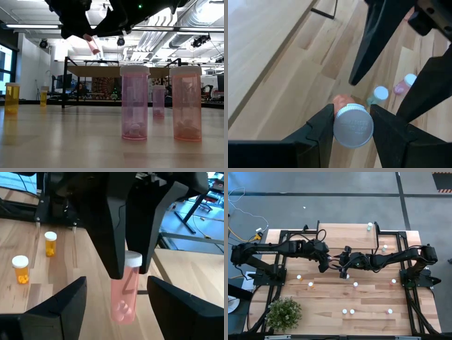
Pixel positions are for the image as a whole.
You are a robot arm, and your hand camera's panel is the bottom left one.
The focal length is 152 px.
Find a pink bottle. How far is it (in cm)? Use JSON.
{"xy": [125, 294], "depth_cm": 12.5}
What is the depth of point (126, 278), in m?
0.120
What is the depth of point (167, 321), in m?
0.079
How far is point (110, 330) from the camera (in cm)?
29.2
